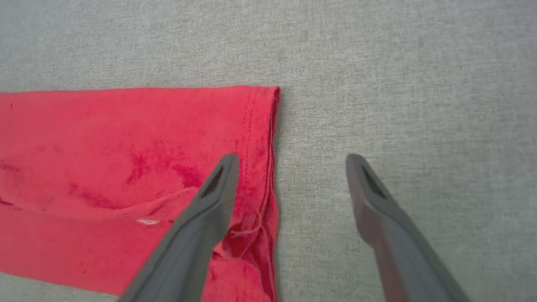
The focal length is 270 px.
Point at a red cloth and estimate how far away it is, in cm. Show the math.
Pixel: (76, 167)
Edges: (106, 293), (107, 90)
Size in the image = sqrt((107 - 106)^2 + (293 - 90)^2) = 203 px
True size ≈ 14.7 cm
Depth = focal length * true size / size in the image = 270 * 14.7 / 203 = 19.6 cm
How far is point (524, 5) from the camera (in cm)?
14.7
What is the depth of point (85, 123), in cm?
20.1
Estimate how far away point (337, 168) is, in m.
0.156
